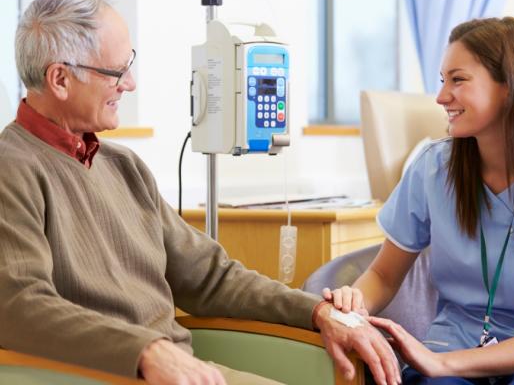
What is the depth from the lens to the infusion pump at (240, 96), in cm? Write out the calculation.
Edges: (248, 24), (248, 154)
Actual size across the view ≈ 33.0 cm
Apparent size = 154 - 24 = 130 px
Focal length ≈ 1020 px
Depth = focal length * actual size / apparent size = 1020 * 33.0 / 130 = 258.9 cm
